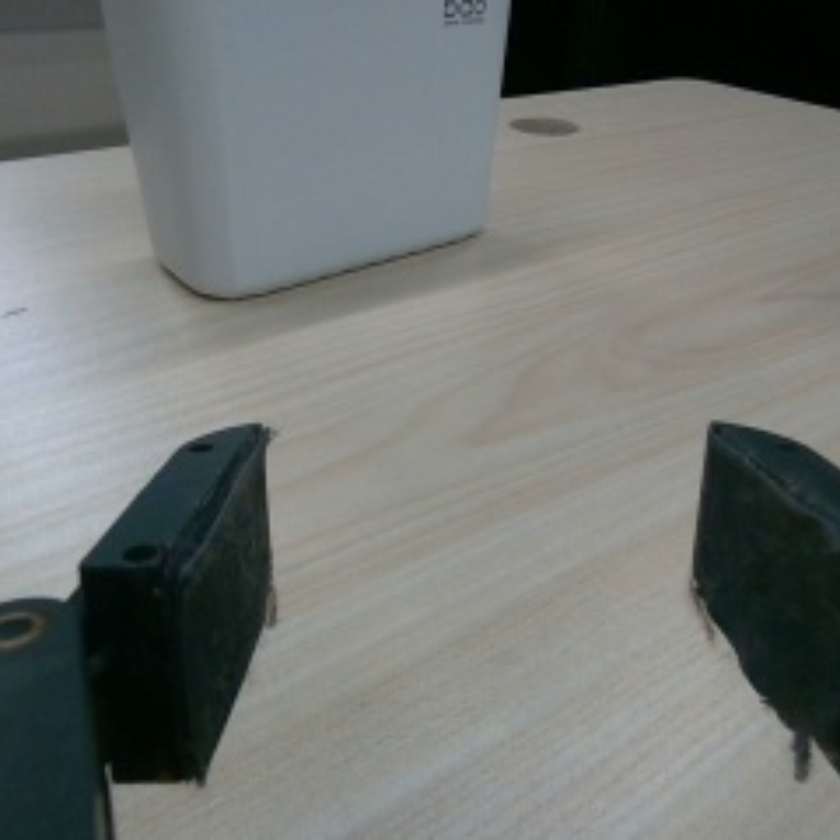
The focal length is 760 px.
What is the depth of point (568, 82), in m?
1.467
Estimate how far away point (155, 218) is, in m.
0.286
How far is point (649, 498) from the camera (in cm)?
19.9
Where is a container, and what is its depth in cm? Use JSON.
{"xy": [313, 103], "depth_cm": 25.8}
